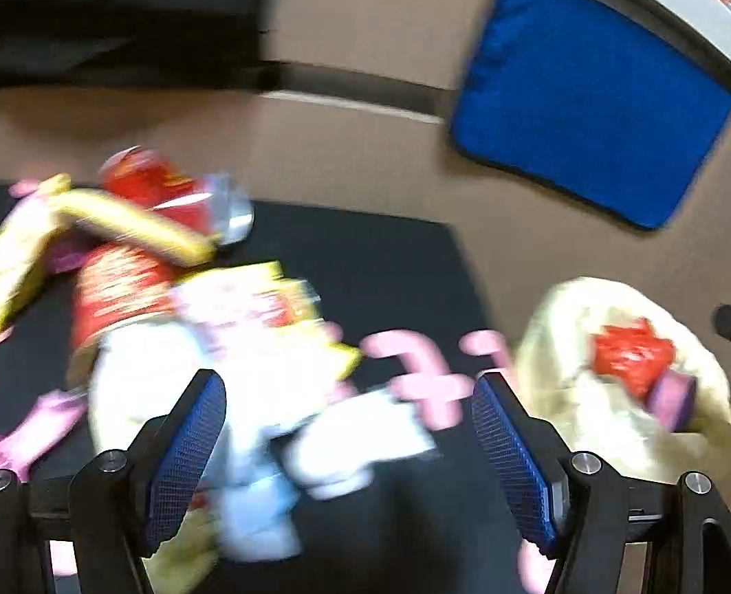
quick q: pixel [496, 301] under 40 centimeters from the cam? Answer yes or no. no
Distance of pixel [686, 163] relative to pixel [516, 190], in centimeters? I get 25 centimeters.
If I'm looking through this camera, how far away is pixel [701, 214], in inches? It's 17 inches away.
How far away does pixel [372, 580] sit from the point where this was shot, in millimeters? Somewhere near 166 millimeters.
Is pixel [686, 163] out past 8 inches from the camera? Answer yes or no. yes
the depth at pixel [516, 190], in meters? Around 0.40 meters.
